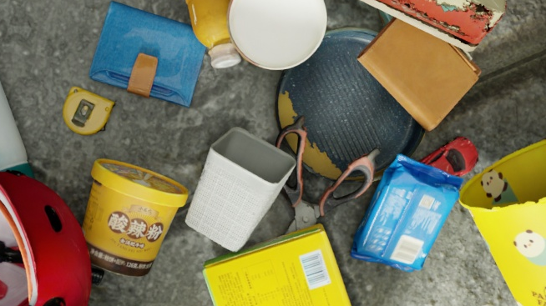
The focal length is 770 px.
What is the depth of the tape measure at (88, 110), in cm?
95.6
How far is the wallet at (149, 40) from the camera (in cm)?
95.8
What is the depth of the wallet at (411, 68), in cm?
94.3
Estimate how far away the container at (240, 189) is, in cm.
92.4
